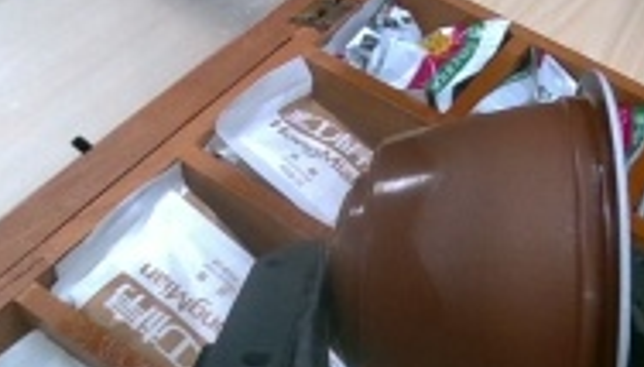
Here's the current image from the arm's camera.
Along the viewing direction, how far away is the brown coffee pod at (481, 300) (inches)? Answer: 3.3 inches.
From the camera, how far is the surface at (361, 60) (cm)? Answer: 28.3 centimeters.
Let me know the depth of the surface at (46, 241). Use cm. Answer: 21.3 centimeters.
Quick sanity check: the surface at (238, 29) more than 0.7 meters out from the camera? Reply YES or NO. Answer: NO.
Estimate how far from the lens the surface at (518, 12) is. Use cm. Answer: 38.7 centimeters.
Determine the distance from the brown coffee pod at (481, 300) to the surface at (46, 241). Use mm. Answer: 161 millimeters.
